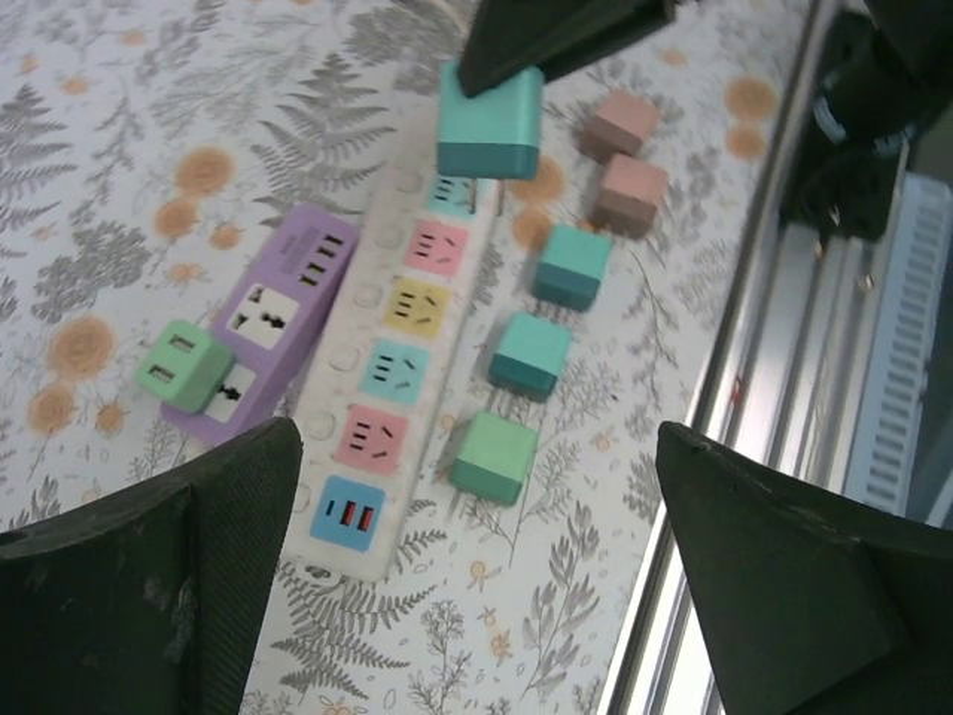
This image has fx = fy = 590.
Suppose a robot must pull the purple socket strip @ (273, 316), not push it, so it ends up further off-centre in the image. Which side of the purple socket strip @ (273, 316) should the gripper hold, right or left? left
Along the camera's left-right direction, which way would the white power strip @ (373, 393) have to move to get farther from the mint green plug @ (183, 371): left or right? right
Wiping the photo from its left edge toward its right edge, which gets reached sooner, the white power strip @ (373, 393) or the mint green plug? the mint green plug
